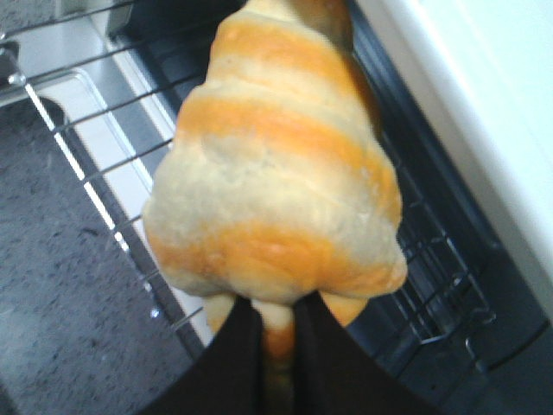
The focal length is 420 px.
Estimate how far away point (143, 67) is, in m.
0.235
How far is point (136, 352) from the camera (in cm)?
23.0
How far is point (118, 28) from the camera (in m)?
0.232
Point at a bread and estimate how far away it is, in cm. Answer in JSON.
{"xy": [273, 207], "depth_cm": 9.4}
